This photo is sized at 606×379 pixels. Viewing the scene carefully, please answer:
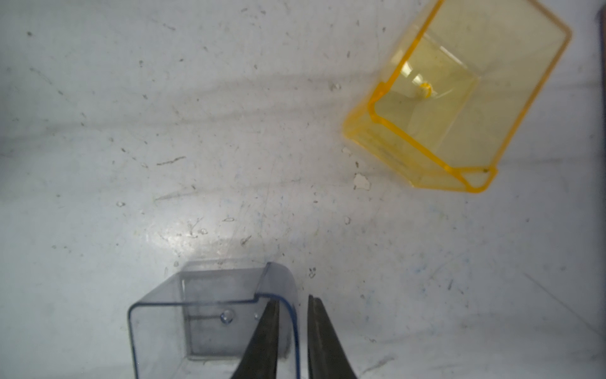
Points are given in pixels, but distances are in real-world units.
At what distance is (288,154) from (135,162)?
0.232ft

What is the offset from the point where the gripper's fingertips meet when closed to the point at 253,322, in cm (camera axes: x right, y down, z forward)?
(-2.1, 1.2, 1.2)

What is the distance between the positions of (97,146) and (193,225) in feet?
0.179

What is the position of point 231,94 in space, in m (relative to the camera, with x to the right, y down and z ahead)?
(-0.028, -0.040, 0.097)

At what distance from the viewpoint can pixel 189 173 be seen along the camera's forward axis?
0.327 ft

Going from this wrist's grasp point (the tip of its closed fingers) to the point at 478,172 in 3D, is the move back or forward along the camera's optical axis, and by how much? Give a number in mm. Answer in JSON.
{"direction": "back", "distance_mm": 23}

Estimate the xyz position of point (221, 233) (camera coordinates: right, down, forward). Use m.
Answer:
(-0.035, 0.020, 0.103)

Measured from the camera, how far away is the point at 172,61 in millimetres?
95

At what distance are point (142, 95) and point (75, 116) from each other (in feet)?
0.104

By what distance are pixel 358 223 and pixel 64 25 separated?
0.155 m

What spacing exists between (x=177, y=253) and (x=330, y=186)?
80 millimetres

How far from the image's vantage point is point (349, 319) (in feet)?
0.357

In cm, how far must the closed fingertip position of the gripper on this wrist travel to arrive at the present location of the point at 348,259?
3.4

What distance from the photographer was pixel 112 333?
106 mm

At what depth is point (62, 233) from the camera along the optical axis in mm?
100

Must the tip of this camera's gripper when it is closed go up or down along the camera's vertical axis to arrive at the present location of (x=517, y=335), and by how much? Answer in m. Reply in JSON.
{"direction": "down", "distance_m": 0.021}

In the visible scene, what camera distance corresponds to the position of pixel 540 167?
104 millimetres

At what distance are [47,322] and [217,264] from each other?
0.292ft

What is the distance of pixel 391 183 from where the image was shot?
0.103m

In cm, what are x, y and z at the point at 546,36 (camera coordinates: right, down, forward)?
(11.7, -6.6, 9.9)

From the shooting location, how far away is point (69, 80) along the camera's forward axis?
0.094 m

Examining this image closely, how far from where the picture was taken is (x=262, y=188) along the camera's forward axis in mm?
101
